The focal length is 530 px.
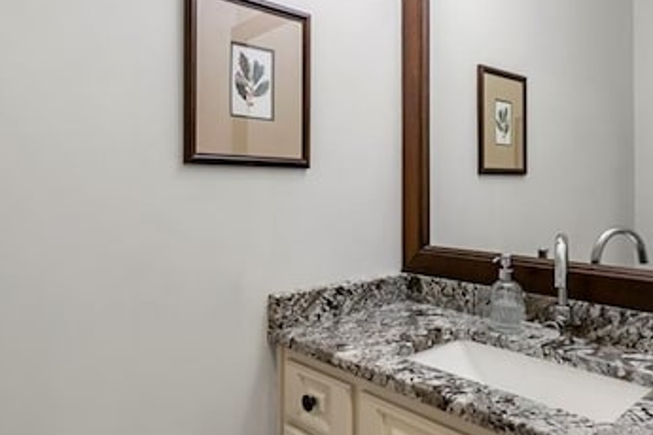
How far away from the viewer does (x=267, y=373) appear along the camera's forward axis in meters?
1.42

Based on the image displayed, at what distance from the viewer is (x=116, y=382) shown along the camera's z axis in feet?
3.76

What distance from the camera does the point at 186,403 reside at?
49.8 inches

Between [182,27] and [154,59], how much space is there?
11cm

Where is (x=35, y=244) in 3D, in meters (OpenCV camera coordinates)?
(-0.58, 0.05, 1.01)

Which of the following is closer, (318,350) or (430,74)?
(318,350)

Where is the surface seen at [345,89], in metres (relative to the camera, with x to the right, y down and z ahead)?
(0.05, -0.38, 1.57)

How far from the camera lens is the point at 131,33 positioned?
1.12 m

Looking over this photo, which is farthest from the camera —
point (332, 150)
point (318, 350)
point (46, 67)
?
point (332, 150)

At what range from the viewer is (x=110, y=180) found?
1.11m

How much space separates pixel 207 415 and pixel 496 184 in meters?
1.04

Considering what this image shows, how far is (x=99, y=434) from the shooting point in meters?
1.13

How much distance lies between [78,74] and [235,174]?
433 mm

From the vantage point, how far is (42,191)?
3.33 ft

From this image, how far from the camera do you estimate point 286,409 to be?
4.61 feet

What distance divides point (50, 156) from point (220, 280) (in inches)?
19.4

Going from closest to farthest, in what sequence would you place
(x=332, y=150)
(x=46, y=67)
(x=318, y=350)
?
(x=46, y=67) < (x=318, y=350) < (x=332, y=150)

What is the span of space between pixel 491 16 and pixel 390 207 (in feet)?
2.14

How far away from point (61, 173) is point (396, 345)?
33.2 inches

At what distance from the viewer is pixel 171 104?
47.0 inches

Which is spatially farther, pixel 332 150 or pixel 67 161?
pixel 332 150

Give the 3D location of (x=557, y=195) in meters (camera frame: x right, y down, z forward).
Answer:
(0.62, -0.06, 1.49)
